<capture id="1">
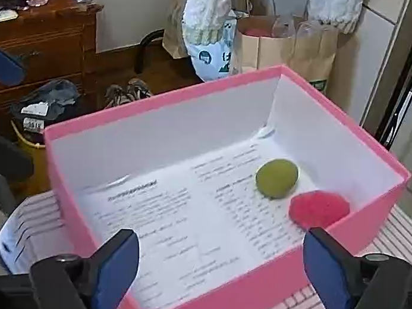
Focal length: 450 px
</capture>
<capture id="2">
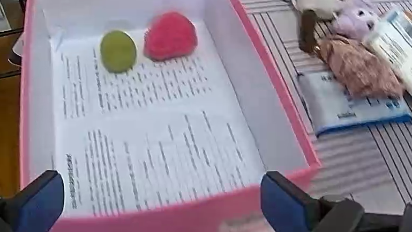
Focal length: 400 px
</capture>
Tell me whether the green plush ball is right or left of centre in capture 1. right
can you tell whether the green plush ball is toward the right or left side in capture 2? left
